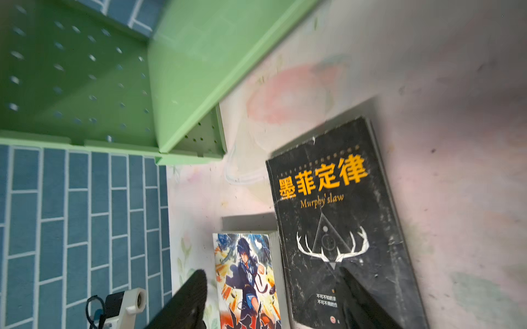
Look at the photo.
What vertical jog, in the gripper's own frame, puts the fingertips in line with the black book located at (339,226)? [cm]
down 5.9cm
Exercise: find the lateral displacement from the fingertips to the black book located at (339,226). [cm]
right 8.3cm
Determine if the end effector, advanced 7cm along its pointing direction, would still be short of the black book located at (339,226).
yes
